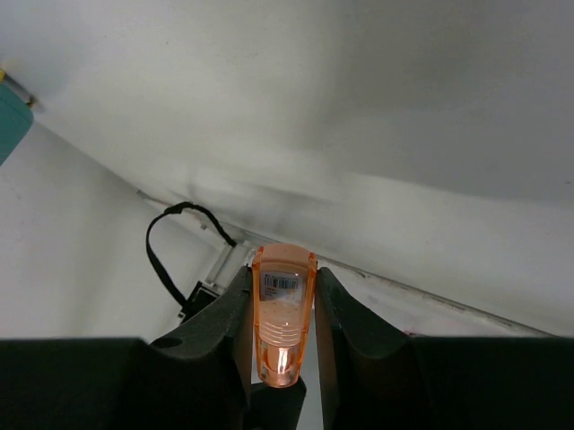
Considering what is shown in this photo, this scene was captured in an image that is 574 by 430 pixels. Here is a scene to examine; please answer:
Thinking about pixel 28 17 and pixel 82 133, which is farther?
pixel 82 133

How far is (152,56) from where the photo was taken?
0.574 feet

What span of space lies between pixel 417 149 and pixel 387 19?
5.7 cm

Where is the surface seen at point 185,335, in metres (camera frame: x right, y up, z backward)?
(-0.023, -0.025, -0.075)

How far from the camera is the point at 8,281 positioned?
2.087 feet

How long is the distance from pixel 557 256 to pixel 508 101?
0.319 feet

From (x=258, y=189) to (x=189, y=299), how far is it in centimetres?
26.8

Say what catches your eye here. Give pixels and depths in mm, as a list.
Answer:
- stubby orange highlighter (283,309): 145 mm

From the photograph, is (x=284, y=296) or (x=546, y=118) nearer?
(x=546, y=118)

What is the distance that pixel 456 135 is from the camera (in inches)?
4.74

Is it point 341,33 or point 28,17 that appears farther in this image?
point 28,17

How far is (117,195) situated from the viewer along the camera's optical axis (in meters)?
0.738

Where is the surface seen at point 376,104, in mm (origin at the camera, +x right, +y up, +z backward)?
(30, 41, -126)

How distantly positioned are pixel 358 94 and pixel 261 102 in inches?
2.17

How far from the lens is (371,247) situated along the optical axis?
28.2cm

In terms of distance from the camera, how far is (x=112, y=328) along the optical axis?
79.5 cm

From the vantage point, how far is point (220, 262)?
524 mm

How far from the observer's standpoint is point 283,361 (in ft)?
0.537
